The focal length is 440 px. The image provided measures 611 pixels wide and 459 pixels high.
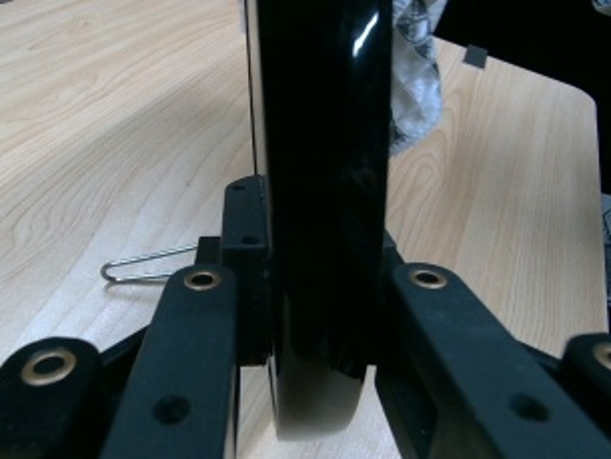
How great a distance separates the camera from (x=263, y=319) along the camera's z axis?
86 mm

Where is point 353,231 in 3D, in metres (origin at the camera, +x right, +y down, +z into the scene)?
(0.007, 0.000, 0.066)

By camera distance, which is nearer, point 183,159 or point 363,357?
point 363,357

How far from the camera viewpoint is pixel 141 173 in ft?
0.801

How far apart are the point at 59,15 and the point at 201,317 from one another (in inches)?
15.66

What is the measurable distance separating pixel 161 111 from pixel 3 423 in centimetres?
26.8

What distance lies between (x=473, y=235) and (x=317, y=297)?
22.3cm

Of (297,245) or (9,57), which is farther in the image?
(9,57)

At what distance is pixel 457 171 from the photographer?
1.025 feet

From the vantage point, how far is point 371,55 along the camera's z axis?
0.056 meters

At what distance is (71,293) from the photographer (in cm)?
18.4

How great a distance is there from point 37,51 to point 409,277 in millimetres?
347

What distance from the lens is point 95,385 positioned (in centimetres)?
5.7

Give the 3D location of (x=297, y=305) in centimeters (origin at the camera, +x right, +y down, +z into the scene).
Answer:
(-0.1, 1.2, 7.0)

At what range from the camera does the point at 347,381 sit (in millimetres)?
79

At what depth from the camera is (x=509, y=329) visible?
229mm

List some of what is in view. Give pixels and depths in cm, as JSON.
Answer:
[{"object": "cloth", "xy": [415, 77], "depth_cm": 17.1}]
